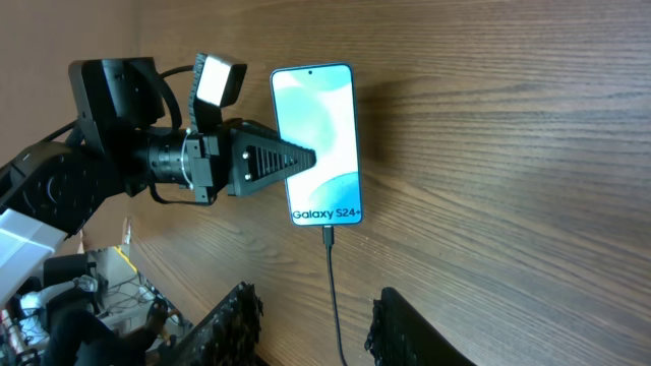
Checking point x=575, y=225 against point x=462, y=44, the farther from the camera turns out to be point x=462, y=44.
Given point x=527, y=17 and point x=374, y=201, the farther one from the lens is point x=374, y=201.
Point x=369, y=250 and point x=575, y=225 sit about 21.5 cm from each other.
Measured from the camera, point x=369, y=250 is 41.9 cm away.
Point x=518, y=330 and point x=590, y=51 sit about 26.0 cm from each other.
